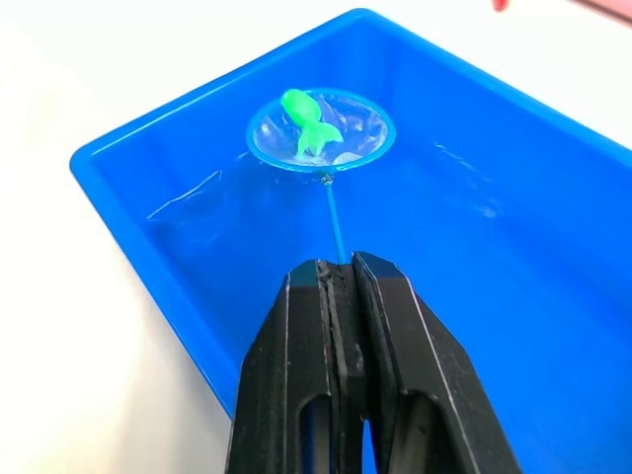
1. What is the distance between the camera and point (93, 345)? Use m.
0.211
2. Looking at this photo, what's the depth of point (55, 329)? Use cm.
21.7
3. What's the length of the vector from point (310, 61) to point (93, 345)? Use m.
0.200
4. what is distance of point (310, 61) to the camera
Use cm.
22.2
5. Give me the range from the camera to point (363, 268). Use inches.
3.0
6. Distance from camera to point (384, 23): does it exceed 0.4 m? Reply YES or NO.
NO
